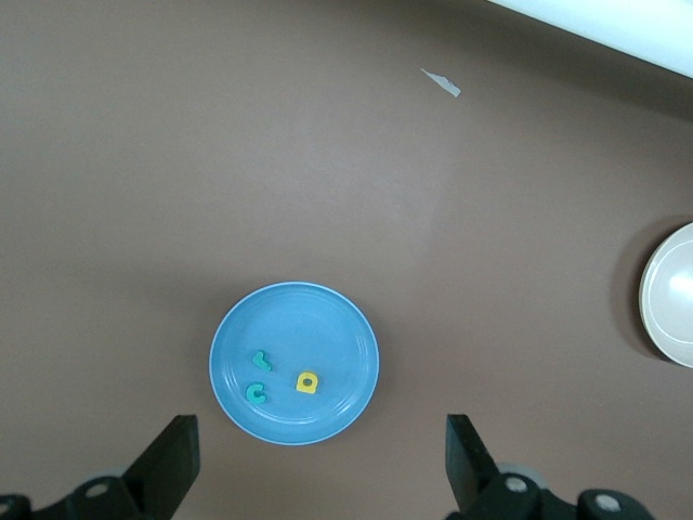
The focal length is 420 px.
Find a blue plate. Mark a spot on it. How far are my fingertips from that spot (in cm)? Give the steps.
Where the fingertips would meet: at (323, 423), depth ~ 16.4 cm
Blue plate: at (295, 362), depth ~ 51.1 cm
Forward = object depth - fingertip depth = 51.1 - 16.4 = 34.7 cm
Right of the fingertips ~ -5.6 cm
Down from the fingertips ~ 5.7 cm
Distance = sqrt(forward**2 + right**2 + down**2) = sqrt(34.7**2 + (-5.6)**2 + 5.7**2) = 35.6 cm
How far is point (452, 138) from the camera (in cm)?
50.9
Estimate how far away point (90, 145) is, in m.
0.47
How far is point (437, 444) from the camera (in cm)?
54.3
